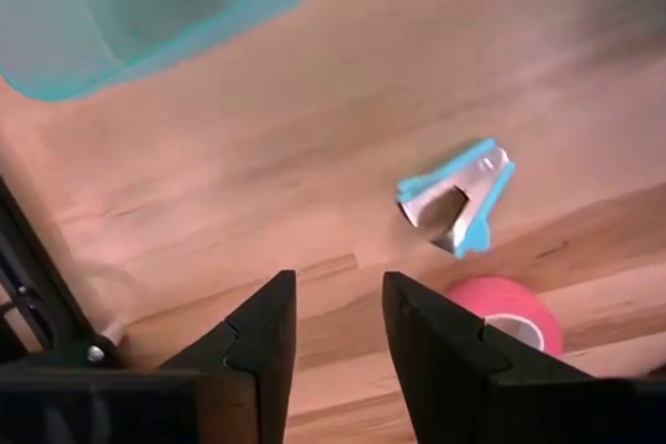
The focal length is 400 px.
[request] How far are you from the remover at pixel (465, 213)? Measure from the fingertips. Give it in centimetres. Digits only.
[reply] 11.0
